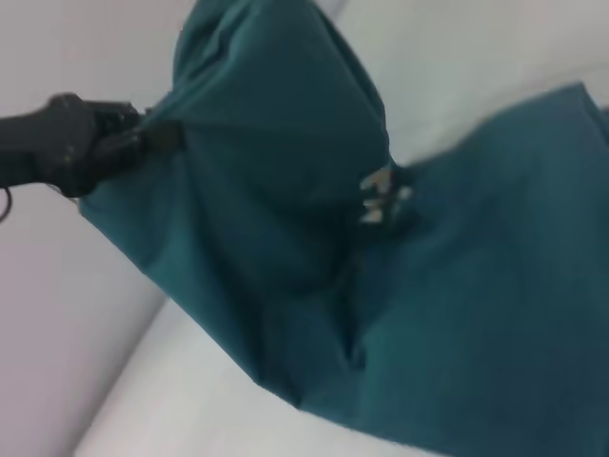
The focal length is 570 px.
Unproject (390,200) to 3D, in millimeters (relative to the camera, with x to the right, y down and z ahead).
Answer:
(69, -26, 493)

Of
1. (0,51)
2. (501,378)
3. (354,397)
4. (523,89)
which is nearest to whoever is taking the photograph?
(501,378)

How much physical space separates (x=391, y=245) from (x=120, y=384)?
55.2 centimetres

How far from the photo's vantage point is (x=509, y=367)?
1.083ft

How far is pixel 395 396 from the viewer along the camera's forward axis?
0.382 m

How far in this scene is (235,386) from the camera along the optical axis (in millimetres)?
571

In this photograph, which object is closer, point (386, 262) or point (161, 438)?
point (386, 262)

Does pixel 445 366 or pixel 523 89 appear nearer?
pixel 445 366

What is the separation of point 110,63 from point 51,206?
231 mm

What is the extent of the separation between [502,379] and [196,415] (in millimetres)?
366

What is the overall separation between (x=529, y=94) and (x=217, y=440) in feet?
1.351

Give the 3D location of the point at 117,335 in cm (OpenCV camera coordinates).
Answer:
(-29.0, 15.7, 87.3)

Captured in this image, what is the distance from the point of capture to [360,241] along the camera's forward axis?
1.634ft

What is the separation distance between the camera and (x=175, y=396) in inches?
26.22

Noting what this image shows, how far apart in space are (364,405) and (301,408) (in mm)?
66

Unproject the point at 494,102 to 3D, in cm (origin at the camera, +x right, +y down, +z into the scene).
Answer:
(16.7, -11.7, 52.4)

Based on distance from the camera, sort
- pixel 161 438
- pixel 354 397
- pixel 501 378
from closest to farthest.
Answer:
pixel 501 378
pixel 354 397
pixel 161 438

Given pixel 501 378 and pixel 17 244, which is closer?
pixel 501 378

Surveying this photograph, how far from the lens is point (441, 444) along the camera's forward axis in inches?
13.17

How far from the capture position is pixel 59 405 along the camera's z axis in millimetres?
827

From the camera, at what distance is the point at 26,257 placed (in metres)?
0.815

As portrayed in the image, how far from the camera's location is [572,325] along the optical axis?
31.6cm

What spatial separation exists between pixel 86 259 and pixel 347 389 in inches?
22.60
